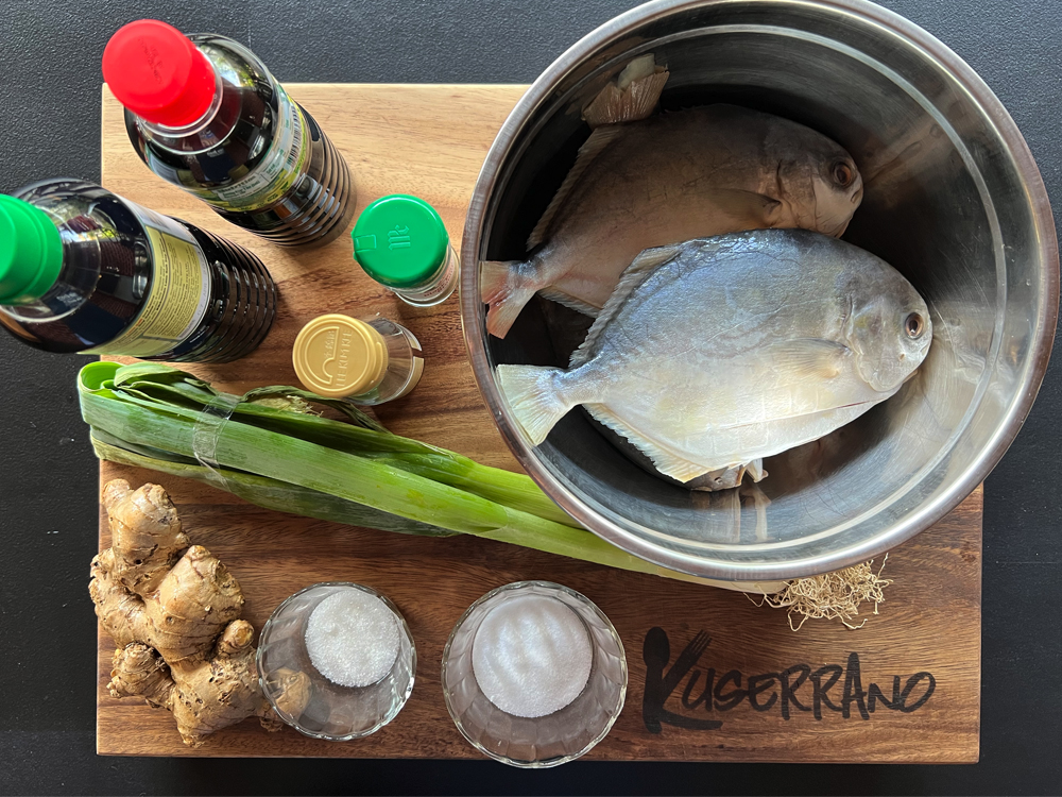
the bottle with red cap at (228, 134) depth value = 353 mm
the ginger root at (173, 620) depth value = 432 mm
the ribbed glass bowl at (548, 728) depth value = 448 mm
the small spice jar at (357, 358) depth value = 409 mm
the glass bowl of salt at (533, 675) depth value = 448 mm
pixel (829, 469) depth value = 387 mm
